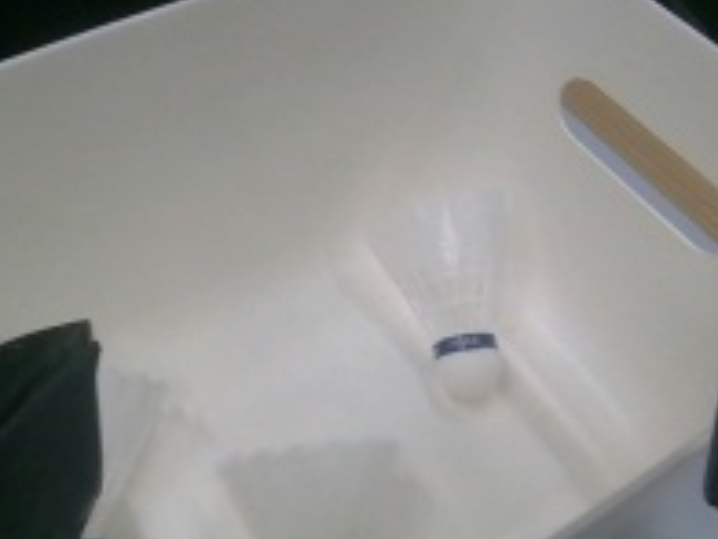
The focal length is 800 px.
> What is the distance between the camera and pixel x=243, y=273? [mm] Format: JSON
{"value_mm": 340}
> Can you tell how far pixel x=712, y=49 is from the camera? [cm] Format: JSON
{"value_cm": 24.5}
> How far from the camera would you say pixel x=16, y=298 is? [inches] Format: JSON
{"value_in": 10.9}
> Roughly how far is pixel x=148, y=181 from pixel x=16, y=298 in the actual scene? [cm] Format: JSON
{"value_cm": 6.3}
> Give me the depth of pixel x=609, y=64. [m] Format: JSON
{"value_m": 0.280}
